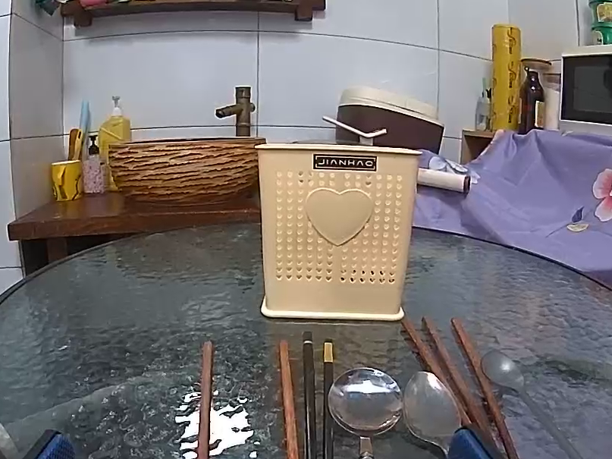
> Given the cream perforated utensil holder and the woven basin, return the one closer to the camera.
The cream perforated utensil holder sits closer.
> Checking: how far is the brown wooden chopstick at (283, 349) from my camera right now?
35.9 centimeters or so.
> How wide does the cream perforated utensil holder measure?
The cream perforated utensil holder: about 13.1 centimeters.
